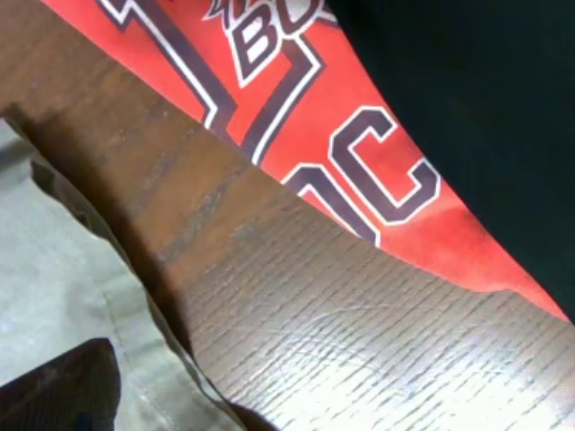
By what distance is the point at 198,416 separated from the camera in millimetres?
238

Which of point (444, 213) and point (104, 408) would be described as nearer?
point (104, 408)

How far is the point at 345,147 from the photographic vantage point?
0.665 ft

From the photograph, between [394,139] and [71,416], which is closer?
[71,416]

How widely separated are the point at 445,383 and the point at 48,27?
228 mm

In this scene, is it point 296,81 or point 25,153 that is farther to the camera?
point 25,153

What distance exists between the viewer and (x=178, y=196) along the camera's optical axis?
22.2cm

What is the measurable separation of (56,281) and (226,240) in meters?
0.076

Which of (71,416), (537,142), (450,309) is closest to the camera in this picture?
(71,416)

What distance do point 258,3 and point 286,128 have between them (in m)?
0.050

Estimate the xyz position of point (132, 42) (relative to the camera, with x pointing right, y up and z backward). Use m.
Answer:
(-0.060, 0.069, -0.205)

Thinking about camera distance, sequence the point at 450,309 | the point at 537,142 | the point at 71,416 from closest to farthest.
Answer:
the point at 71,416
the point at 537,142
the point at 450,309

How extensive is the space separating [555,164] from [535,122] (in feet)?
0.063

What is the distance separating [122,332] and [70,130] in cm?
9.0

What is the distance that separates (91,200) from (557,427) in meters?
0.232

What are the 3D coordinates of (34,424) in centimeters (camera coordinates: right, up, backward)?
(-3.6, -3.0, -8.0)

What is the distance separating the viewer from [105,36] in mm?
207

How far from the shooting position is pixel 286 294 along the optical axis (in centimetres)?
22.4

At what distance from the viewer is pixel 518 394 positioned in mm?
220

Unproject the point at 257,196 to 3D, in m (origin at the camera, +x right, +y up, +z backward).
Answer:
(-0.012, 0.008, -0.218)

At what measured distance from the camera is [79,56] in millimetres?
216

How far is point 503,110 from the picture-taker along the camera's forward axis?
18.9cm

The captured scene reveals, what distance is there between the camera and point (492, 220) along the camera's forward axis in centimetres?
19.7
